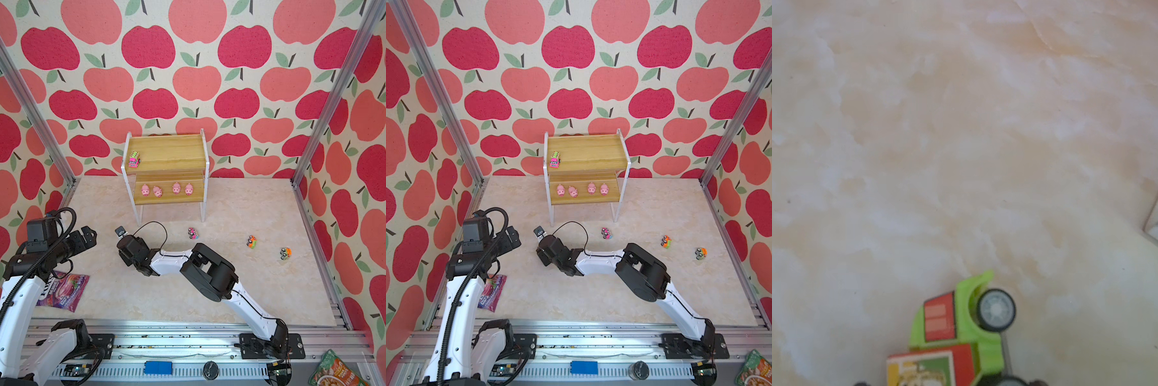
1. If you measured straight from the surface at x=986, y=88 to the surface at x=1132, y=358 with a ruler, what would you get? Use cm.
12.8 cm
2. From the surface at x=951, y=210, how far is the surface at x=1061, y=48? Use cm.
12.2 cm
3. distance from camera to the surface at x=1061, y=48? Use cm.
20.3 cm
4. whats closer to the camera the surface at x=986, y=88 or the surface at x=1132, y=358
the surface at x=1132, y=358
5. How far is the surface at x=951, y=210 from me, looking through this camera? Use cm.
13.9 cm
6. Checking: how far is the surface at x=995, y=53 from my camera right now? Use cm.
19.3 cm
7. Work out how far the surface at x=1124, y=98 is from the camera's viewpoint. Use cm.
18.9 cm
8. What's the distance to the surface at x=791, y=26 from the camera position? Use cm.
18.1 cm
